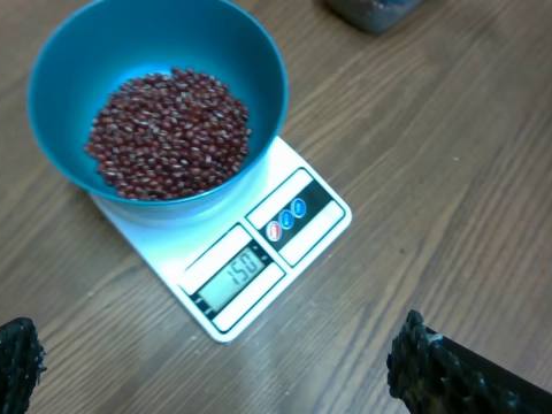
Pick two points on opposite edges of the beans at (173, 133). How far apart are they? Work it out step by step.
Actual size ≈ 12.7 cm
Edges: (88, 153), (248, 117)
Apparent size = sqrt((248 - 88)^2 + (153 - 117)^2) = 164 px
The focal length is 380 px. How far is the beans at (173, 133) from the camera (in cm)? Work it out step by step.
Distance = focal length * actual size / apparent size = 380 * 12.7 / 164 = 29.4 cm
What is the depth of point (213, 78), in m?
0.308
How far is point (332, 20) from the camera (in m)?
0.397
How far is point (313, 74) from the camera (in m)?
0.373
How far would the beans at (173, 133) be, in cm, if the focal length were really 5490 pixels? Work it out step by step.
Distance = focal length * actual size / apparent size = 5490 * 12.7 / 164 = 425.1 cm
